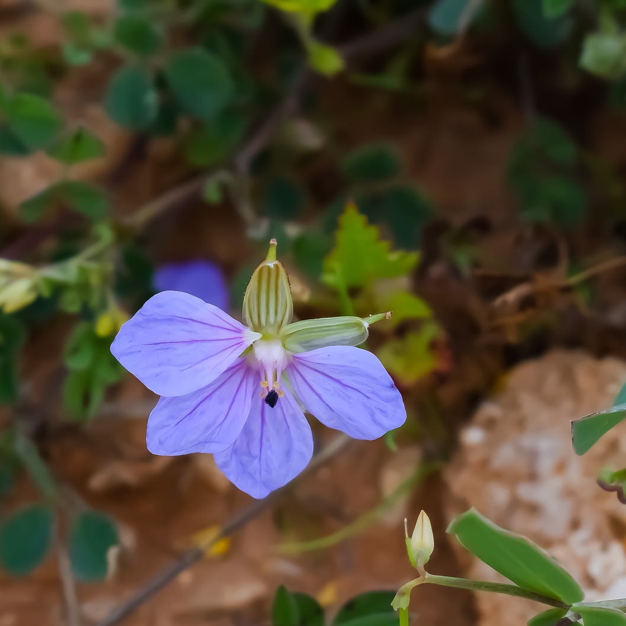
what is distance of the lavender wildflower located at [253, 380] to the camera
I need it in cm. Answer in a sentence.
Along the camera's viewing axis, the lavender wildflower located at [253, 380] is 13.0 cm out.
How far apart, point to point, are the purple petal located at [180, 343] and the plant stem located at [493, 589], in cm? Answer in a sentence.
A string stretched from the purple petal located at [180, 343] to the plant stem located at [493, 589] would measure 4.1 cm.
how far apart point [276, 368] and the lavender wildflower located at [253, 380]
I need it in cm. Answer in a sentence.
The real-world distance between point [276, 368] and the lavender wildflower located at [253, 380] is approximately 0.4 cm.
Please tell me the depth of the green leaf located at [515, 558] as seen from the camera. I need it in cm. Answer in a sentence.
The range from the camera to the green leaf located at [515, 558] is 10.9 cm.
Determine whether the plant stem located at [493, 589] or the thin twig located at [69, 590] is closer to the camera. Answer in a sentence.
For the plant stem located at [493, 589] versus the thin twig located at [69, 590], closer to the camera is the plant stem.
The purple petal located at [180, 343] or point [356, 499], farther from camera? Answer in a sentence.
From the camera's viewpoint, the farther of the purple petal located at [180, 343] and point [356, 499] is point [356, 499].
